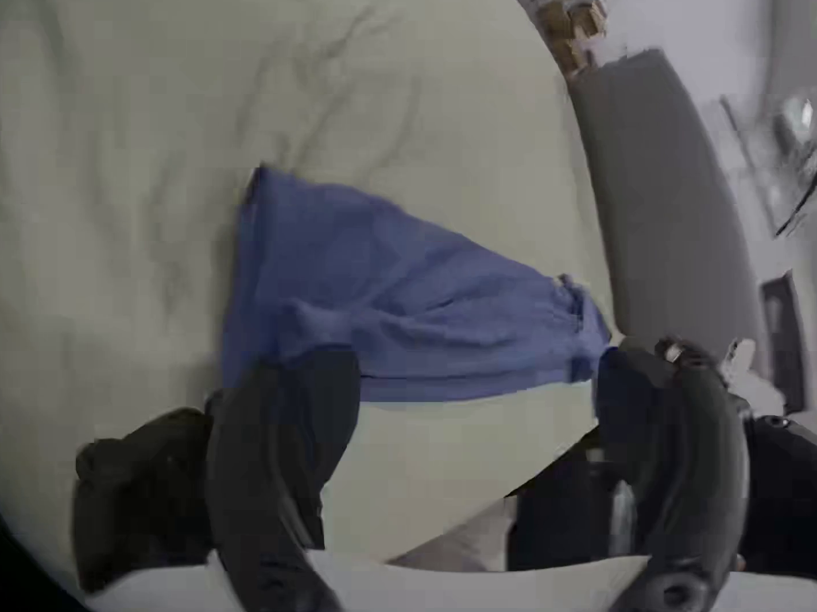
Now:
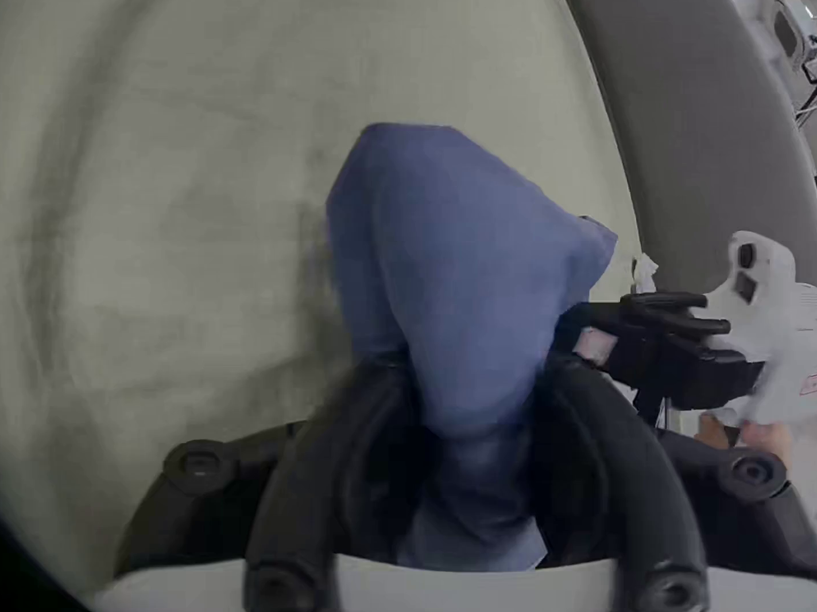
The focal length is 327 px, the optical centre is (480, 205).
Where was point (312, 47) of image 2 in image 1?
[463, 196]
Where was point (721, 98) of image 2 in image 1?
[678, 217]
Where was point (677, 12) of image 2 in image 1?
[655, 146]
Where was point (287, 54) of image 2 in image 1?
[458, 199]
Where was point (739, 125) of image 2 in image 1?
[689, 238]
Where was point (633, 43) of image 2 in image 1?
[617, 169]
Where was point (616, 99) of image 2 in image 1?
[597, 211]
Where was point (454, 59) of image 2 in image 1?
[504, 198]
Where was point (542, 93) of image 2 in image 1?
[542, 212]
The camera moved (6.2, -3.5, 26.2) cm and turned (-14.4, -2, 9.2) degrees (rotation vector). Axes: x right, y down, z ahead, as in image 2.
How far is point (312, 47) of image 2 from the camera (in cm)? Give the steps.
In image 1: (463, 196)
Lens distortion: too large to triangulate
Estimated depth ≈ 13.0 cm
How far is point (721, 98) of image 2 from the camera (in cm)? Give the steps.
In image 1: (678, 217)
Lens distortion: too large to triangulate
Estimated depth ≈ 66.2 cm
